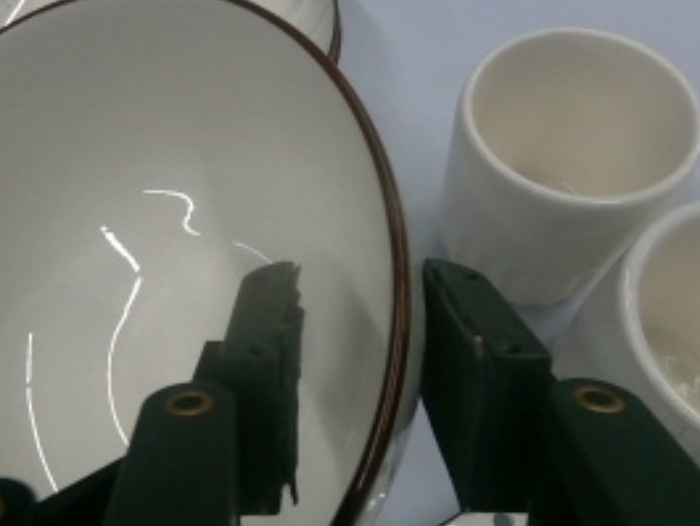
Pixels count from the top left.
closest between pixel [648, 307] and pixel [106, 59]: pixel [106, 59]
pixel [117, 215] camera depth: 136 millimeters
line length pixel [495, 236] to pixel [669, 300]: 53 millimeters
deeper of pixel [532, 368] and pixel [669, 300]: pixel [669, 300]
lens-to-pixel [495, 236] distance: 169 millimeters
lens-to-pixel [344, 62] distance: 262 millimeters
